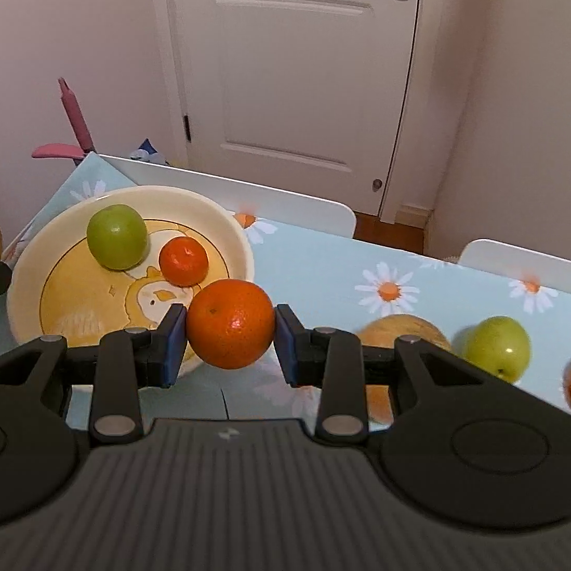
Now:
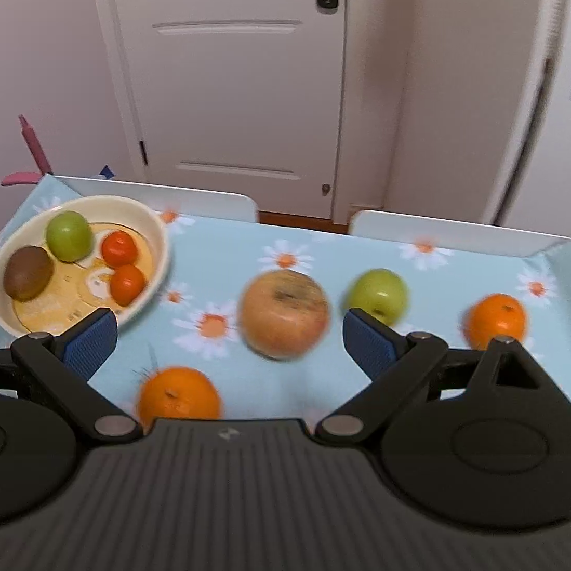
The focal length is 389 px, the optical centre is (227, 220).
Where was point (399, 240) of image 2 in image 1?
[507, 275]
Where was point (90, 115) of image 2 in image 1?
[133, 84]
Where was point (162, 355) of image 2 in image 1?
[238, 406]
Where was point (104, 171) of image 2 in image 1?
[144, 145]
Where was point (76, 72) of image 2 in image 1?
[122, 37]
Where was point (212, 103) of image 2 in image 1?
[267, 82]
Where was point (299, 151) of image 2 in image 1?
[354, 143]
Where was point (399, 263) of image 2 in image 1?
[511, 305]
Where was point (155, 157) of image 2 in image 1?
[199, 134]
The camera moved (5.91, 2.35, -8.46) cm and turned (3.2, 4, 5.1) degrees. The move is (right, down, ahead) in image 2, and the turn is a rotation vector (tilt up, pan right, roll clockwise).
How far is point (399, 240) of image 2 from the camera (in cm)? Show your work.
Same point in image 1: (507, 275)
Lens distortion: too large to triangulate
Depth by eye ~ 38.7 cm
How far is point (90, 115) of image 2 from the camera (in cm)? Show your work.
Same point in image 1: (133, 84)
Lens distortion: too large to triangulate
Depth by eye ~ 125.4 cm
